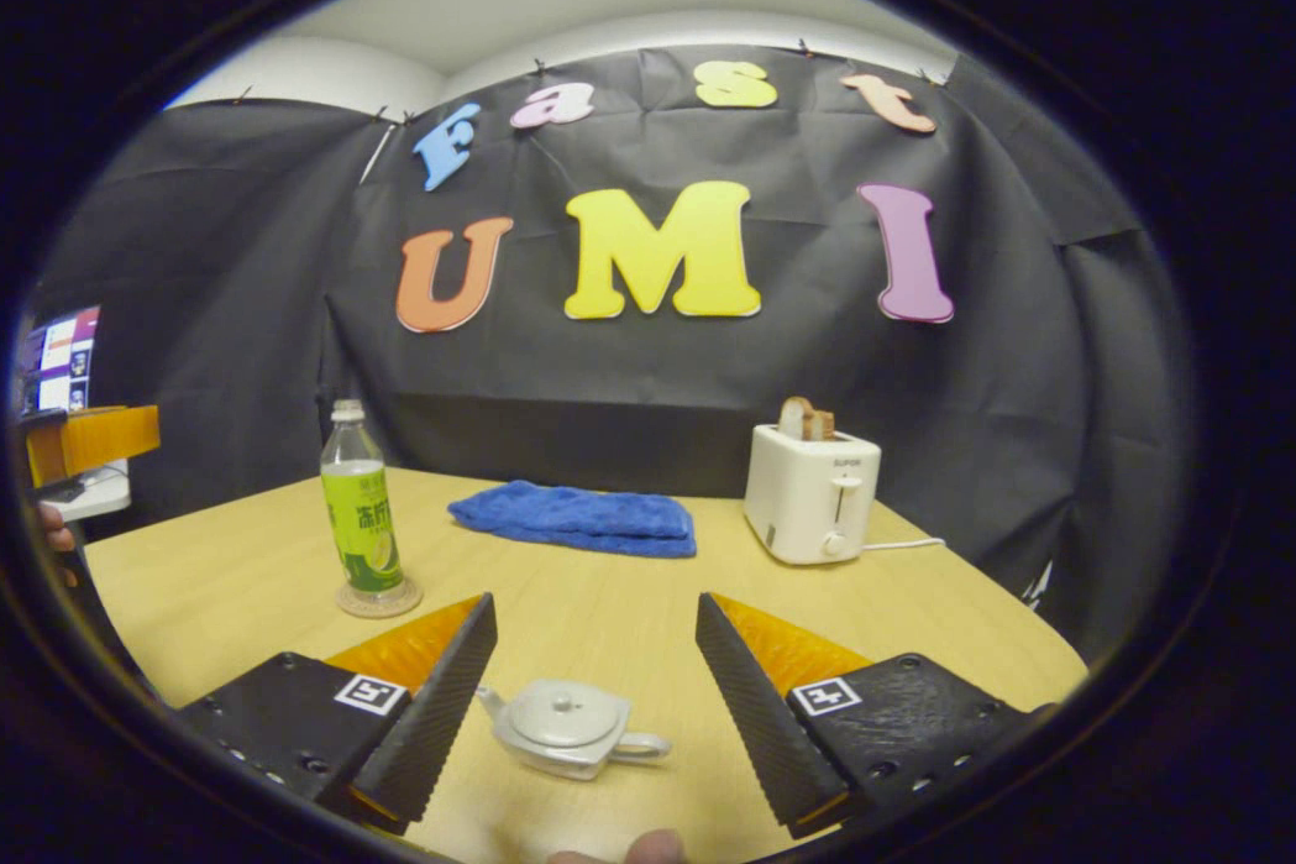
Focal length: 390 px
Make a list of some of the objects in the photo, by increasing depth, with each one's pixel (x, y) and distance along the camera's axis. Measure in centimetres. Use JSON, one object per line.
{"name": "green plastic bottle", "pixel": [352, 465], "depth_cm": 29.1}
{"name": "round wooden coaster", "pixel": [400, 600], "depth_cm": 31.9}
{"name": "white toaster", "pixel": [808, 502], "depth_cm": 39.2}
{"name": "blue towel", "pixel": [520, 511], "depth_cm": 56.0}
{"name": "yellow letter", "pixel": [702, 228], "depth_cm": 59.1}
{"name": "orange letter", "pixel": [416, 308], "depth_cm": 79.4}

